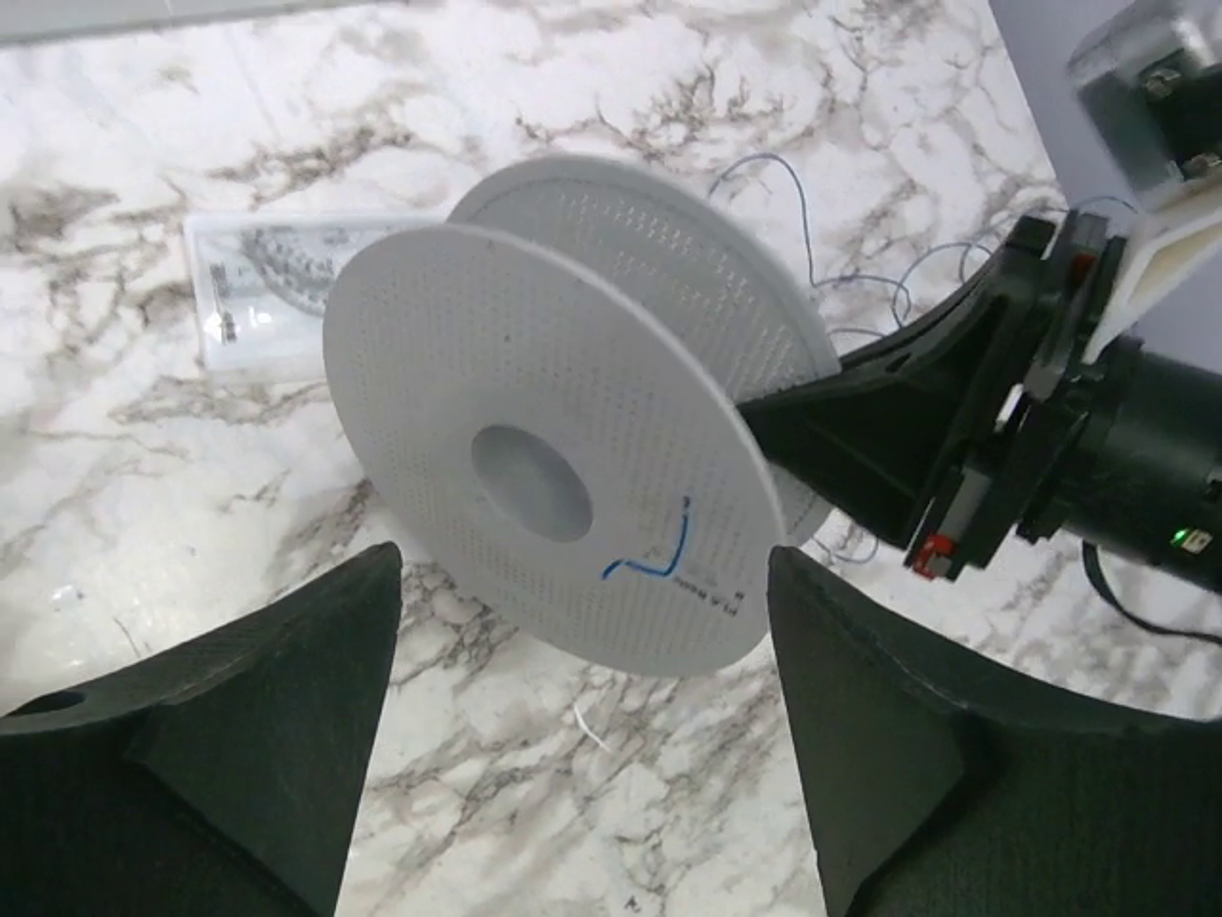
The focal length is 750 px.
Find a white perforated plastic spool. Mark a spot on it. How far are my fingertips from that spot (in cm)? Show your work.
Where the fingertips would meet: pixel (583, 562), depth: about 14.9 cm
White perforated plastic spool: pixel (478, 348), depth: about 24.2 cm
Forward = object depth - fingertip depth = 24.2 - 14.9 = 9.3 cm
Right of the fingertips: about -3.8 cm
Down from the fingertips: about -5.7 cm
Distance = sqrt(forward^2 + right^2 + down^2) = sqrt(9.3^2 + (-3.8)^2 + (-5.7)^2) = 11.6 cm
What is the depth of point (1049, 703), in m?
0.07
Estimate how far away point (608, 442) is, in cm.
23.8
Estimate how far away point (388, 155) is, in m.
0.39
